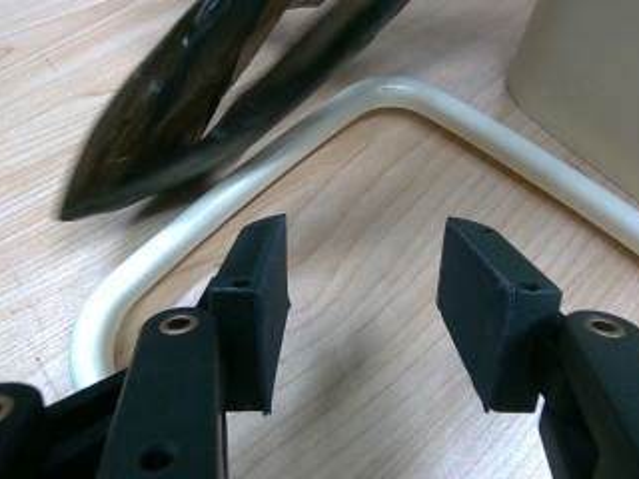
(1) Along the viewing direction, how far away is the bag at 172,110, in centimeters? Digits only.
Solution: 13
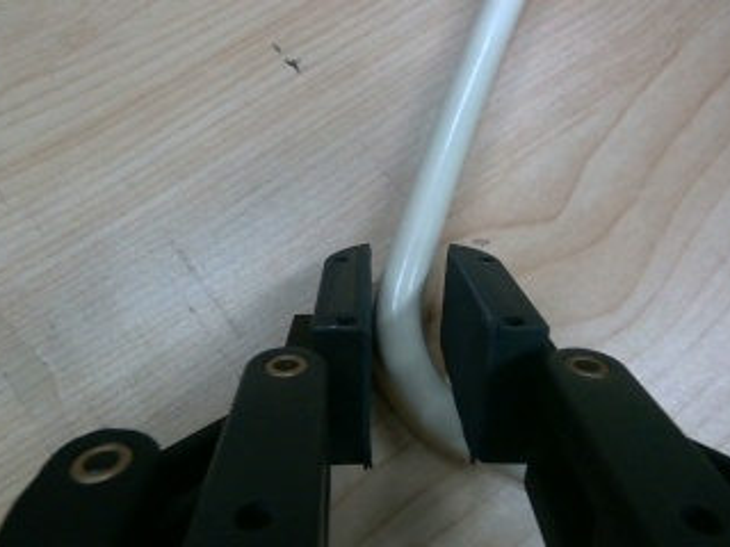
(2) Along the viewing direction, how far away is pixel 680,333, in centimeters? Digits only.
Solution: 11
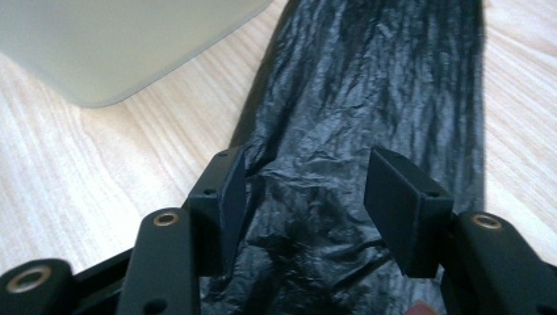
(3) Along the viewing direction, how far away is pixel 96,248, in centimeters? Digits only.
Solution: 12
